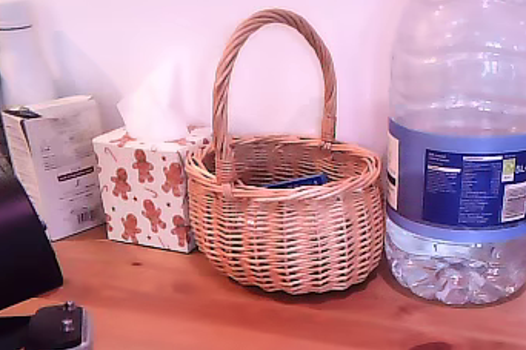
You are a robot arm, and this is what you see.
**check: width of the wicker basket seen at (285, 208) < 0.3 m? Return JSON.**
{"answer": true}

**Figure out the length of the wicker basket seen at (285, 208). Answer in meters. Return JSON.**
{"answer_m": 0.274}

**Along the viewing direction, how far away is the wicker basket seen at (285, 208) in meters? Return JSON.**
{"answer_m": 0.644}

